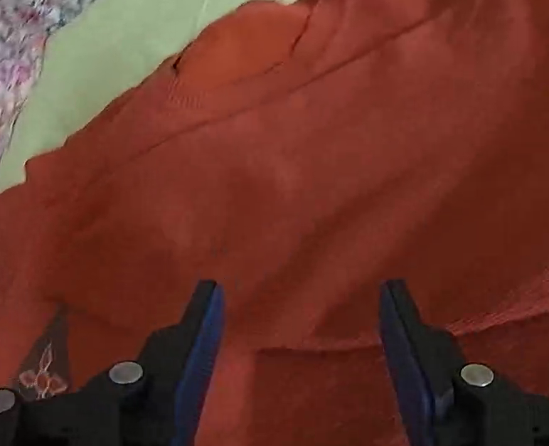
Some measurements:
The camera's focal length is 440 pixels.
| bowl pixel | Bowl not found |
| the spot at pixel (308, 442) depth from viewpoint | 159 mm |
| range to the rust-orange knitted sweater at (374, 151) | 197 mm |
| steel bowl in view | No |
